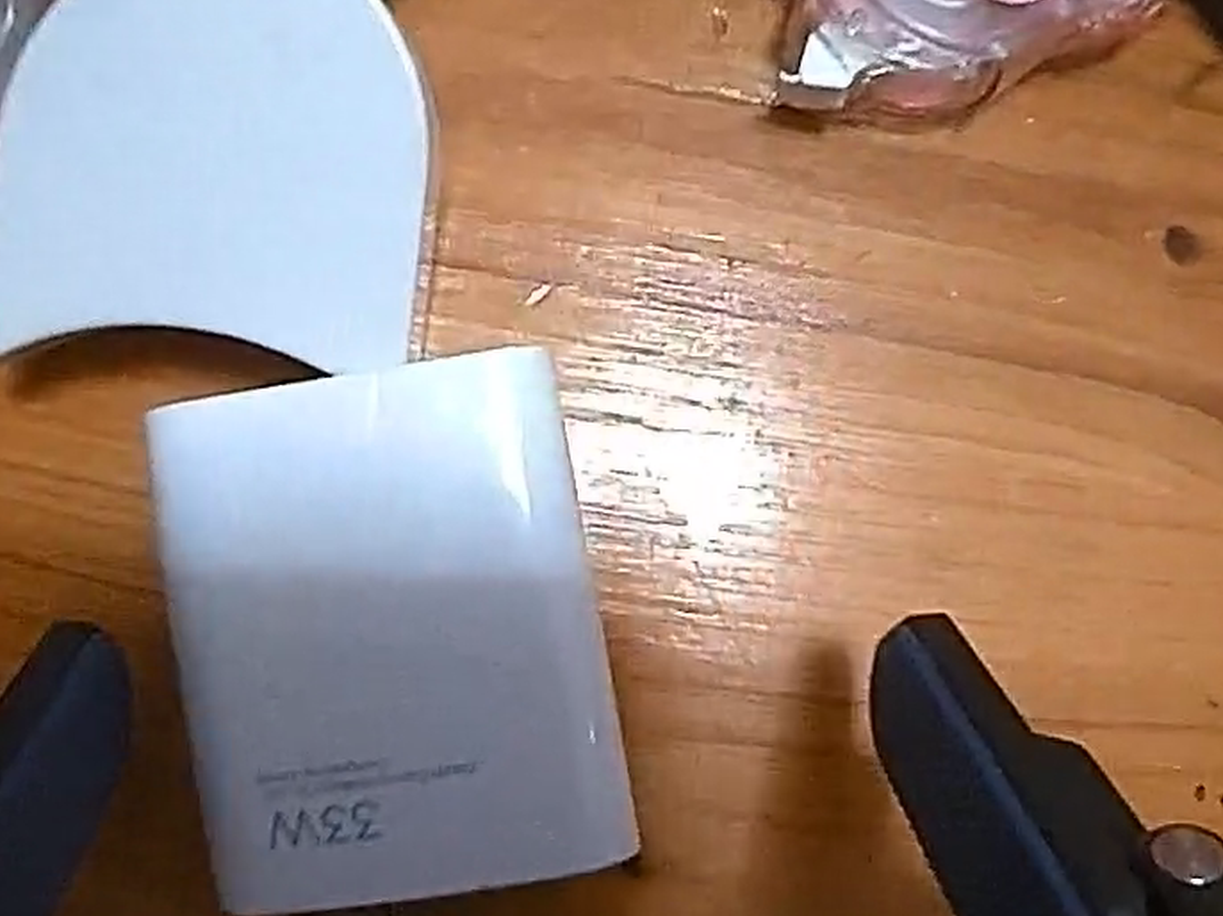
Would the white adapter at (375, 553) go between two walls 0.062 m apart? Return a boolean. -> true
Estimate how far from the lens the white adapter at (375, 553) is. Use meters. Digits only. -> 0.106
